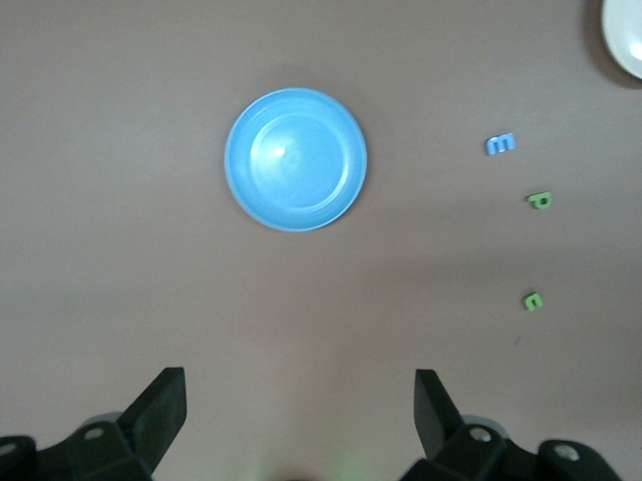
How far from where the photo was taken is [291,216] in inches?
22.83

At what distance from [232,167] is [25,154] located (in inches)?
12.37

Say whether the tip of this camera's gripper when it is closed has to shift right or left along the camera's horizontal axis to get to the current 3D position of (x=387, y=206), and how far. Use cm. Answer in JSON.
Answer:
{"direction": "right", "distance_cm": 10.6}

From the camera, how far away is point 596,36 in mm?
543

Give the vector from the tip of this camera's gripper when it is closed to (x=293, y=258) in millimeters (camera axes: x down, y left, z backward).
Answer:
(-42, 37, -440)

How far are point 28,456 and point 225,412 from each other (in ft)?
2.006

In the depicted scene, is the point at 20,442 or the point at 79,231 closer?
the point at 20,442

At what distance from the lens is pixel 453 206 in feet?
1.934

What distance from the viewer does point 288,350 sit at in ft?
2.080

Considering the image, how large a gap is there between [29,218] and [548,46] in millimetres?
809

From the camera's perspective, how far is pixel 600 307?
0.619m

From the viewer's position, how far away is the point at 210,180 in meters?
0.583

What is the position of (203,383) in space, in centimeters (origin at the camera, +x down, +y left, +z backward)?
(23.1, 20.2, -64.6)

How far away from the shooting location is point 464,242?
59.9cm

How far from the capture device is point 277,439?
0.665m

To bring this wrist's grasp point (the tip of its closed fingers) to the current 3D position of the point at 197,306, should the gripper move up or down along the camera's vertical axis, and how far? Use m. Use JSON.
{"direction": "down", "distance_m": 0.036}

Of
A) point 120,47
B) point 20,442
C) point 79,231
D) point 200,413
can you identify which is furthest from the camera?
point 200,413

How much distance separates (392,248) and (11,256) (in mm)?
596

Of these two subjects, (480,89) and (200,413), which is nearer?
(480,89)

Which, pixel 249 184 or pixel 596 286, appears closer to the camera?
pixel 249 184

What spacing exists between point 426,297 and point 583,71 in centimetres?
39.7

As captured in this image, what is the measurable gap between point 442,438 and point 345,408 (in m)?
0.581

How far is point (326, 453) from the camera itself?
0.670 metres

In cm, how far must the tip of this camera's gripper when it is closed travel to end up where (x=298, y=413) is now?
54.1

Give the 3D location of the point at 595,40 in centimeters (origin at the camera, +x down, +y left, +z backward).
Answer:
(-28.8, -38.2, -54.4)

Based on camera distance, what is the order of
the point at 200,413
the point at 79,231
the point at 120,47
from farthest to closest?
the point at 200,413, the point at 79,231, the point at 120,47

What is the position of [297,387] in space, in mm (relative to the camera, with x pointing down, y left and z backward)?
(238, 45, -647)
